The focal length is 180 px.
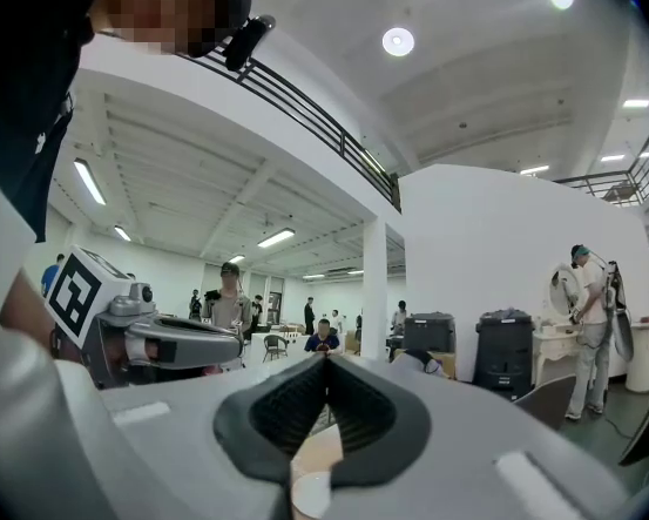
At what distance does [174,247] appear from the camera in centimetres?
401.2

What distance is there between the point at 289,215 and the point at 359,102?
2.793 metres

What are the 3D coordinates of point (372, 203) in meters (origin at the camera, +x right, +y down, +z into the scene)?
(0.627, -0.739, 2.197)

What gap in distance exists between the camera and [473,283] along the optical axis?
1.920m

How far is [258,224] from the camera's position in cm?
315.4

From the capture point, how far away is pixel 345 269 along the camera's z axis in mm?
5325

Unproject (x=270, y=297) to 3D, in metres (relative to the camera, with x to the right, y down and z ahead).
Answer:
(-1.678, 1.161, 5.246)

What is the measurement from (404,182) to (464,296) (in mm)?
2296

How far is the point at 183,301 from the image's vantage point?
4.023m

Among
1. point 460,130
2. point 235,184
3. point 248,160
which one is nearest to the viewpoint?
point 248,160

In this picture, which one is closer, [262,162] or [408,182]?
[262,162]

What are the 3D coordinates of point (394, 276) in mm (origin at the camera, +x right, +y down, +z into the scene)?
(2174, 503, 5176)

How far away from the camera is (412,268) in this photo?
2.611 metres

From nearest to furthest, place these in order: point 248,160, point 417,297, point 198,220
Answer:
1. point 248,160
2. point 417,297
3. point 198,220

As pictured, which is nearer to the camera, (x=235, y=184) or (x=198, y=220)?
(x=235, y=184)

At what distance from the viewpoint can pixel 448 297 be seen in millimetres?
2111

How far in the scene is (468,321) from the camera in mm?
1845

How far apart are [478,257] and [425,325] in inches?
50.84

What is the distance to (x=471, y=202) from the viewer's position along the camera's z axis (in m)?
2.121

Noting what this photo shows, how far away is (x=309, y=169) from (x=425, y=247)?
6.883 feet

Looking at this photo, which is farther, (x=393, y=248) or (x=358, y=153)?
(x=393, y=248)

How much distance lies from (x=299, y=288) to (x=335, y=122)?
4668 millimetres

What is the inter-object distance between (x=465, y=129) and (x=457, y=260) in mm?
4532
